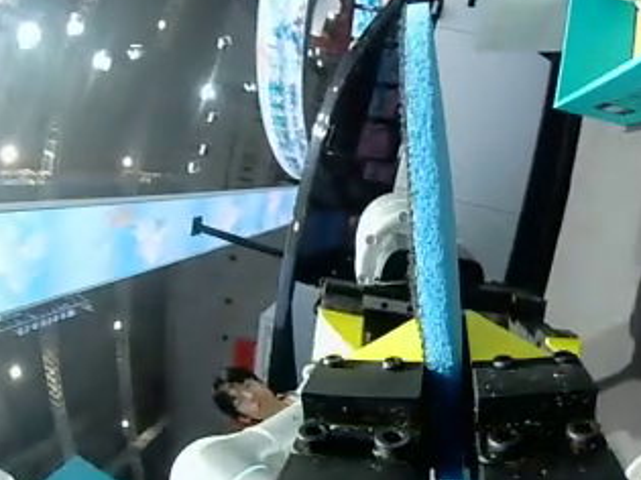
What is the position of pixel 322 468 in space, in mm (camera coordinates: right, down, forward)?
(-3, 44, 75)

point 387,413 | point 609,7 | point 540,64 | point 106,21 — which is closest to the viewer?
point 387,413

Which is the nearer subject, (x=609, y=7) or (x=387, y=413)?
(x=387, y=413)

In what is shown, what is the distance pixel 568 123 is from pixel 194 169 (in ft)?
18.13

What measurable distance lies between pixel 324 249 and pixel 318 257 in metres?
0.07

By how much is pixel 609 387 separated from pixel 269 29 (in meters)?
6.83

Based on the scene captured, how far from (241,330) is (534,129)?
5.29 meters

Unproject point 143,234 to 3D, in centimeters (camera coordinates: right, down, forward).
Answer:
(-262.3, 2.8, 598.5)

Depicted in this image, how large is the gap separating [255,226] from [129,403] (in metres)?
3.83

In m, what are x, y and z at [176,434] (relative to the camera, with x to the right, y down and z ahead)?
(-2.777, 3.484, 6.914)

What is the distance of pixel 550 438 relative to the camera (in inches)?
2.74

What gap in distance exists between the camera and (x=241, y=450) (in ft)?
1.69

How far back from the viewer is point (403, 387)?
0.08 metres

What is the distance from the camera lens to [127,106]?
519.9cm

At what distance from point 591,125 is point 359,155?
2.09 metres

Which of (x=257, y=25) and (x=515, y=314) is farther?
(x=257, y=25)

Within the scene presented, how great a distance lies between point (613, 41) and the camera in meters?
0.55

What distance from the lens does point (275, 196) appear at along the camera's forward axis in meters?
7.21

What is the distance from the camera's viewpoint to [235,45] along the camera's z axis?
20.502 ft

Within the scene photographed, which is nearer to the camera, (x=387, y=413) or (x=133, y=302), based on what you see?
(x=387, y=413)

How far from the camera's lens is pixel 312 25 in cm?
626.4

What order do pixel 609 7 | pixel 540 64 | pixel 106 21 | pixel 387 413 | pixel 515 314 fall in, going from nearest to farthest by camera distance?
pixel 387 413 → pixel 515 314 → pixel 609 7 → pixel 540 64 → pixel 106 21

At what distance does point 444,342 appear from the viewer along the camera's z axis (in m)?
0.09
